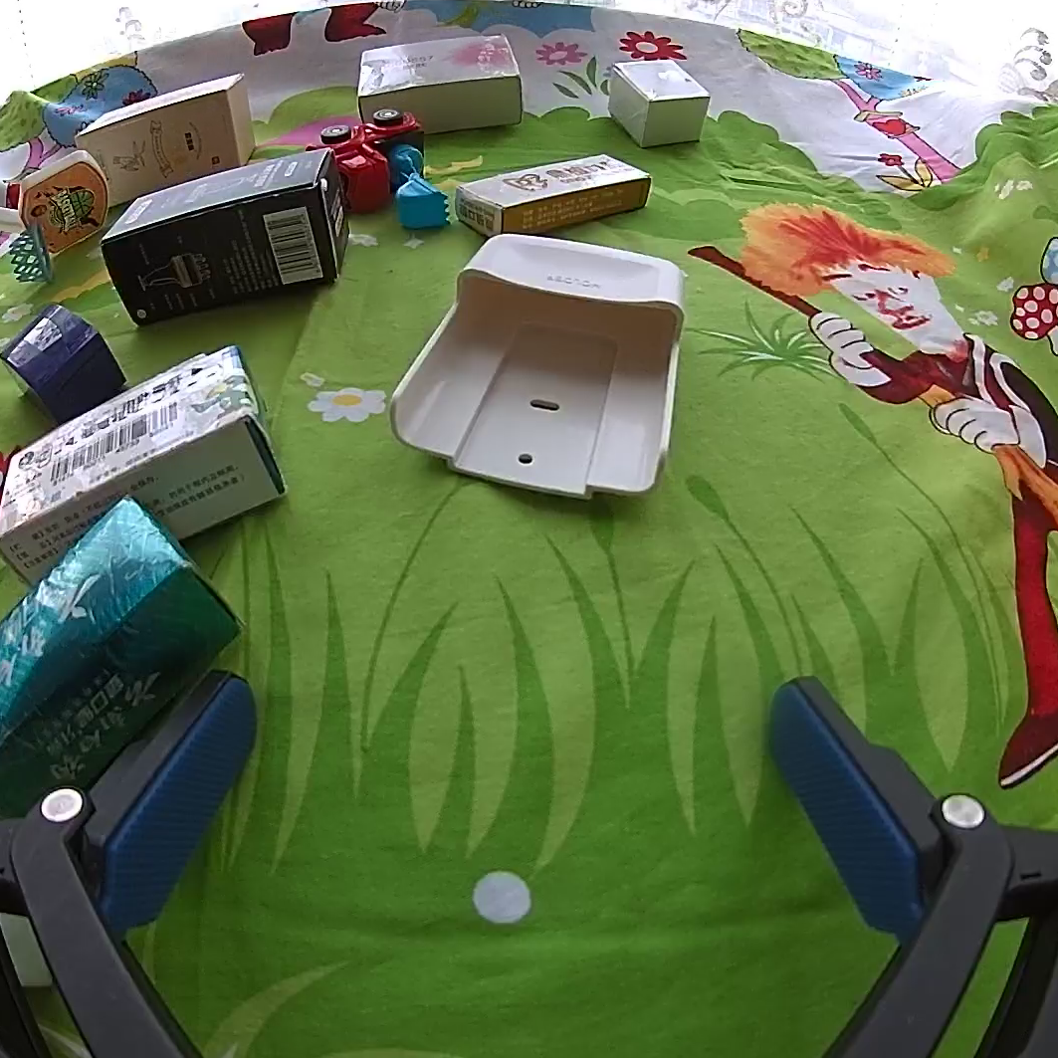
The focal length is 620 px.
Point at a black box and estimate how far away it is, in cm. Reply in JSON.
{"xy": [263, 227], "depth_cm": 17.3}
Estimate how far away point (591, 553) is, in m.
0.133
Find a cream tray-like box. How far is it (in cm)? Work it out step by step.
Position in the image: (544, 384)
Opposite edges: (429, 339), (674, 388)
Size in pixels = √((674 - 429)² + (388 - 339)²) = 250 px
Actual size ≈ 6.4 cm
Depth = focal length × actual size / size in pixels = 620 × 6.4 / 250 = 15.9 cm
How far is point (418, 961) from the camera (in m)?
0.083
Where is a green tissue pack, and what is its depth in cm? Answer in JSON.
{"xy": [124, 623], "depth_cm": 9.3}
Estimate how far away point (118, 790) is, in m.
0.068
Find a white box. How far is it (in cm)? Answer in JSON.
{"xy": [661, 105], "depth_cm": 26.7}
